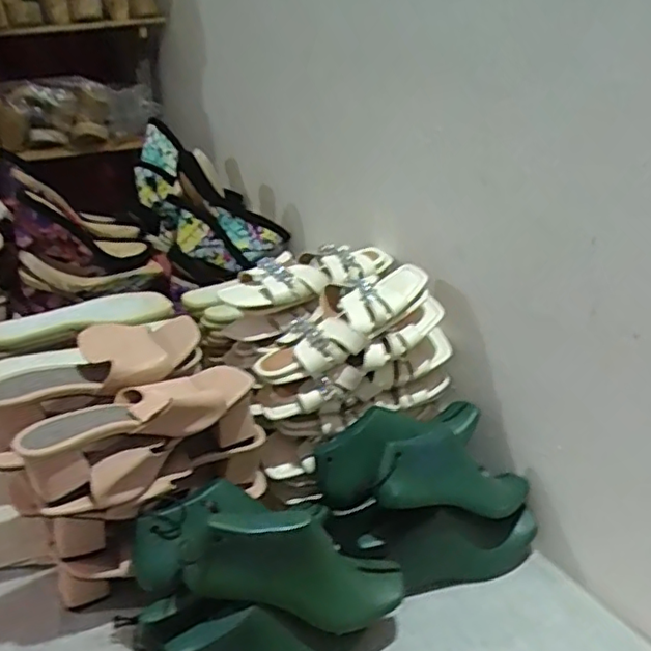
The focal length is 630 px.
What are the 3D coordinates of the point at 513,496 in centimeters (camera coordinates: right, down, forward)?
(22.5, 20.3, 75.6)

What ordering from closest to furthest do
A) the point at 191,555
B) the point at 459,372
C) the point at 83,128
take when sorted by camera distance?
1. the point at 191,555
2. the point at 459,372
3. the point at 83,128

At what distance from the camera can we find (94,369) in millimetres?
683

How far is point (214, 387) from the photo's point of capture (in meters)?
0.669

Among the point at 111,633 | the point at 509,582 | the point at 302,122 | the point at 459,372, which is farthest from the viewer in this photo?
the point at 302,122

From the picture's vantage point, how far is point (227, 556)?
593 millimetres

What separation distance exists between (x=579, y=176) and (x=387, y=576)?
0.460 meters

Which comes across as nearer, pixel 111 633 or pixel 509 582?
pixel 111 633

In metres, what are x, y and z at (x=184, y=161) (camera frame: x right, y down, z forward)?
(-0.234, -0.272, 1.050)

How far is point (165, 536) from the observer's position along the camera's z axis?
63.6cm

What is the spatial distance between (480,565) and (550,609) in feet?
0.294

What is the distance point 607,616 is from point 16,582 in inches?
26.84

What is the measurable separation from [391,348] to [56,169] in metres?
0.886

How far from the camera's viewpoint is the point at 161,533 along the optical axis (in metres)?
0.636

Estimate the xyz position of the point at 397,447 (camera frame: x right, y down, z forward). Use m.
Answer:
(0.081, 0.136, 0.708)

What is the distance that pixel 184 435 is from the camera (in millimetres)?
655

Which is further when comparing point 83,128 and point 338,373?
point 83,128

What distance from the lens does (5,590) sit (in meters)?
0.725

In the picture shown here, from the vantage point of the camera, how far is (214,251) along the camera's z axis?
1.094m

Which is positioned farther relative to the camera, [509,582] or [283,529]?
[509,582]

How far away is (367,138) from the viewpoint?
1058 millimetres

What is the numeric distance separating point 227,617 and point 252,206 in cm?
81.3

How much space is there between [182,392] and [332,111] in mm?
634
